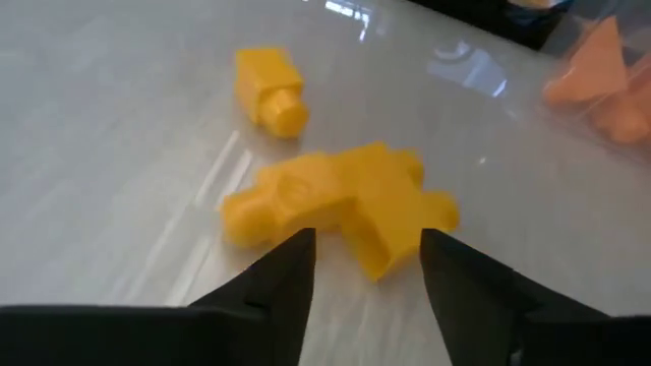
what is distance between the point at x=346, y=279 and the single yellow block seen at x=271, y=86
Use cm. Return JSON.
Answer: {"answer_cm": 11.7}
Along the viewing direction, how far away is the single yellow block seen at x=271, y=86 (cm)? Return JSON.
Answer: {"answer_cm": 19.3}
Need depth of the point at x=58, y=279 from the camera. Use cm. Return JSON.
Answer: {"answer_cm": 13.8}
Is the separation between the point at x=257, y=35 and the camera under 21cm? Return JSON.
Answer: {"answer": false}
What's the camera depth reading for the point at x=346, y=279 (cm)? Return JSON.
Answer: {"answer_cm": 17.0}
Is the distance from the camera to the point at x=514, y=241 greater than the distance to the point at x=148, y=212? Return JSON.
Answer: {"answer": true}
